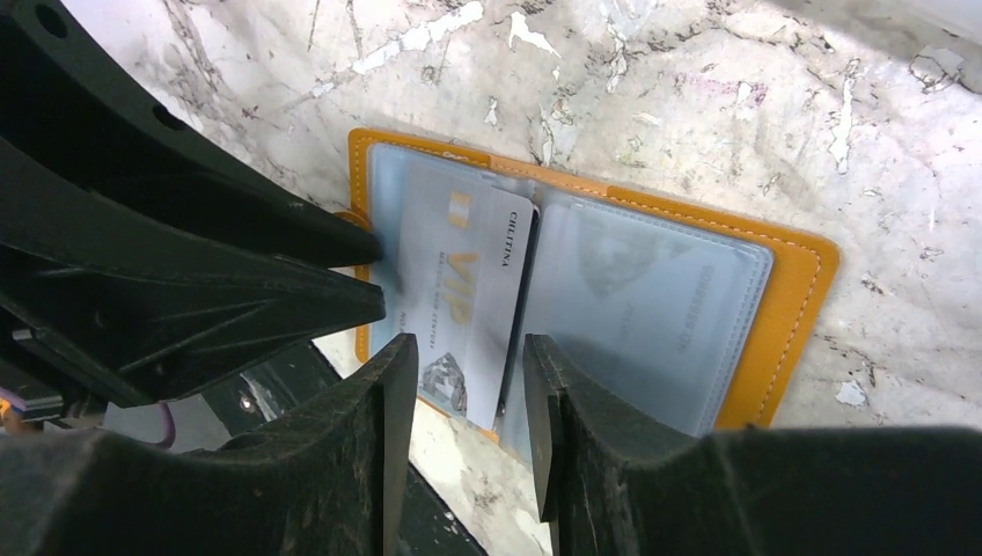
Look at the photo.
**Is the gap between the fingertips and the pale credit card at pixel (x=464, y=226) smaller than 0.094 meters?**
yes

